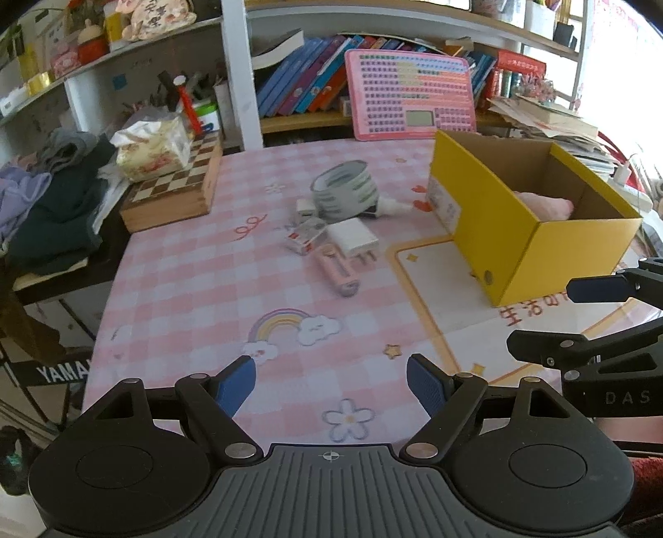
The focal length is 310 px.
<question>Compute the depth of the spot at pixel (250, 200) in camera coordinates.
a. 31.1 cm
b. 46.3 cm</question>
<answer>b</answer>
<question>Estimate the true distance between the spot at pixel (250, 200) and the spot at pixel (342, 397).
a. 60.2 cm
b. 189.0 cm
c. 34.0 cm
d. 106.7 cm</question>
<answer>c</answer>
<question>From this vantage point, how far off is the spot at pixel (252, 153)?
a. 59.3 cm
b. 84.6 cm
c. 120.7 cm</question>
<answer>a</answer>
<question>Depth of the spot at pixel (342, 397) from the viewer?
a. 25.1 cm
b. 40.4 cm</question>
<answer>a</answer>
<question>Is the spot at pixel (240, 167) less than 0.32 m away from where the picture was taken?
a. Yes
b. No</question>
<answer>b</answer>
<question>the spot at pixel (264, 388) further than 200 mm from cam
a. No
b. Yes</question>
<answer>b</answer>
